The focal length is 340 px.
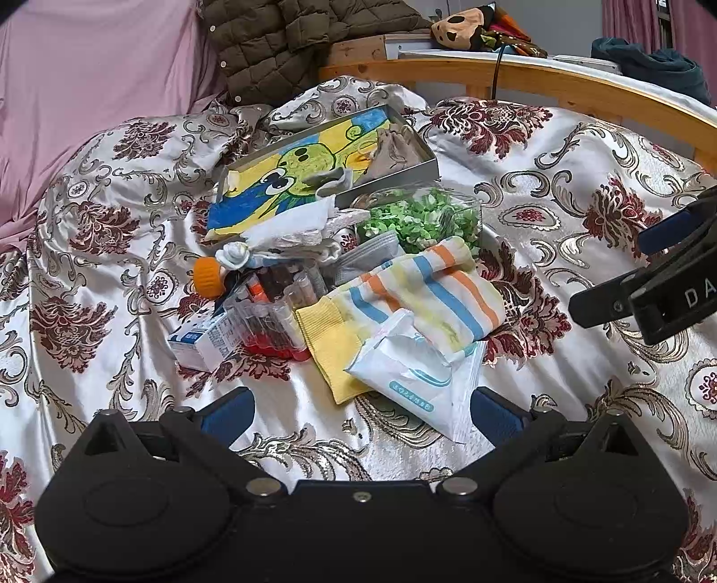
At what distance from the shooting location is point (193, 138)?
2.137 ft

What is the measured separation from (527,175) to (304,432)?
0.45 metres

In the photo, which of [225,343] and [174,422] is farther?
[225,343]

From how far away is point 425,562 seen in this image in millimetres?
41

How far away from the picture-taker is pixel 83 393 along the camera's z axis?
0.26 metres

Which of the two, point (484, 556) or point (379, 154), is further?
point (379, 154)

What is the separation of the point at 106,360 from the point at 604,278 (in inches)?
22.65

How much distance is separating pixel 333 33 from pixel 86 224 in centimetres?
77.0

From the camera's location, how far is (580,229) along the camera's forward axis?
354mm

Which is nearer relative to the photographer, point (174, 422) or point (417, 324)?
point (174, 422)

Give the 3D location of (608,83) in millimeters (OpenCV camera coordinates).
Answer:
(403, -370, 339)

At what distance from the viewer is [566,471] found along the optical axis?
0.06m

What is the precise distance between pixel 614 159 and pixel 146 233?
0.80 metres

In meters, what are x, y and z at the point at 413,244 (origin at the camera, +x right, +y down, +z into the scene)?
(0.053, -0.068, 0.343)

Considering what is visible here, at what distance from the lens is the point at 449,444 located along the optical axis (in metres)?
0.22

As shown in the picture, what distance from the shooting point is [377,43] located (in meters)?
0.64

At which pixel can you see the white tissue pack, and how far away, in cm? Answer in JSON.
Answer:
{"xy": [414, 371], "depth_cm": 22.4}

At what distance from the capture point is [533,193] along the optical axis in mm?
417
